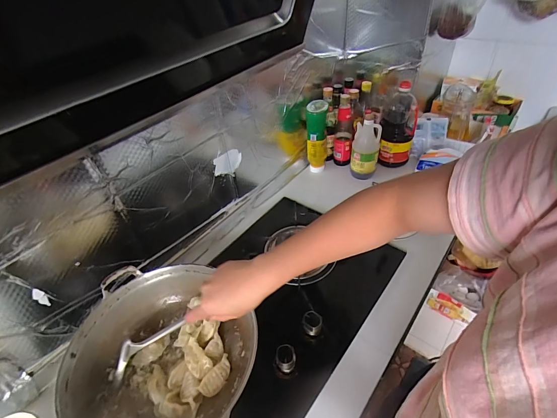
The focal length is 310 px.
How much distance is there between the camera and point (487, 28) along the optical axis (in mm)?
969

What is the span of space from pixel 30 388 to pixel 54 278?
0.211 metres

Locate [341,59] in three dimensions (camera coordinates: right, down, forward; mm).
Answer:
(217, -513, 1064)

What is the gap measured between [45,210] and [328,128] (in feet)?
2.733

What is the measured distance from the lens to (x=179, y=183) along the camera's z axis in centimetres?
91.7

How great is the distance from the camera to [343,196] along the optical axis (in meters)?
1.014

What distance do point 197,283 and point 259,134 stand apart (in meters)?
0.471

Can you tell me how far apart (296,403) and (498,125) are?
3.506 ft

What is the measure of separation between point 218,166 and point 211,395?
50.5cm

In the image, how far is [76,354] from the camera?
52.2 cm

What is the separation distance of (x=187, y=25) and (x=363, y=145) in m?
0.934

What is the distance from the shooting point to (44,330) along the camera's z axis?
0.591 metres

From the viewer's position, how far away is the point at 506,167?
257mm

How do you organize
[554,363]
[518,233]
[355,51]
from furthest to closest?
[355,51]
[518,233]
[554,363]

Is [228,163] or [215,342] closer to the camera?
[215,342]

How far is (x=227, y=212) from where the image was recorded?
0.889 meters

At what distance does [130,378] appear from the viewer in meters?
0.561

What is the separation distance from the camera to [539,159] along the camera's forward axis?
9.08 inches

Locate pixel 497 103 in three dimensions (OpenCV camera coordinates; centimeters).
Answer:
(76.4, -36.7, 108.2)

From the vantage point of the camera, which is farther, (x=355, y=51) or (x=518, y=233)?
(x=355, y=51)

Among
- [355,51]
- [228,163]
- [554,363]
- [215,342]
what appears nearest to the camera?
[554,363]

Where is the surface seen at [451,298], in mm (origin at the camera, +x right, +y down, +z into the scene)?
(741, 383, 1327)

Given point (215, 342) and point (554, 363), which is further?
point (215, 342)
